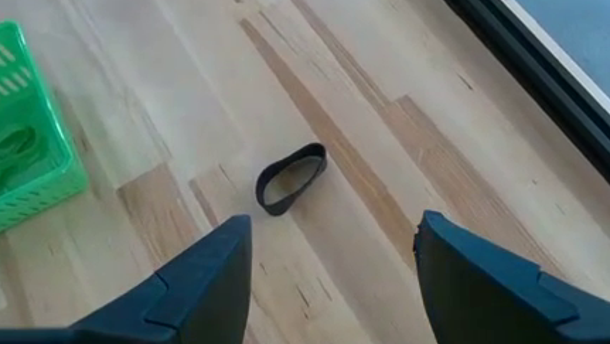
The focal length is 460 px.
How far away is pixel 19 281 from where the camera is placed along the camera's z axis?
28.7 cm

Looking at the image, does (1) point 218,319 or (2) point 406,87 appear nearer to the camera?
(1) point 218,319

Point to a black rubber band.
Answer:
[290,177]

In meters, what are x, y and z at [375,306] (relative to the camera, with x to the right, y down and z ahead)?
(0.043, 0.081, 0.281)

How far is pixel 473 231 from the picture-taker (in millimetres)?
293

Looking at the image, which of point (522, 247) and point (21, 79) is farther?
point (21, 79)

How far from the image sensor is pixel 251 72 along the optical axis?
32.7 centimetres

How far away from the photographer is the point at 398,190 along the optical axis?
30.1 cm

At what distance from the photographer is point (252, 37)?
335 millimetres

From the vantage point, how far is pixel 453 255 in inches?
3.33

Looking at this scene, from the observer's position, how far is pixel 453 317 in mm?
85

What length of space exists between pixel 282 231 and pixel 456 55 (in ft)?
0.575

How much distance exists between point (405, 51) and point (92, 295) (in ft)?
0.869

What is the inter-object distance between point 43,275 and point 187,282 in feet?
0.879

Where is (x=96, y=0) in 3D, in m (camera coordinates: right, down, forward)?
(-0.161, -0.133, 0.347)

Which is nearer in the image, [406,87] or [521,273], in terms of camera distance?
[521,273]

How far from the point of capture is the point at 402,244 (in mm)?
291

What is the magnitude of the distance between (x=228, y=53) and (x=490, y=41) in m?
0.188
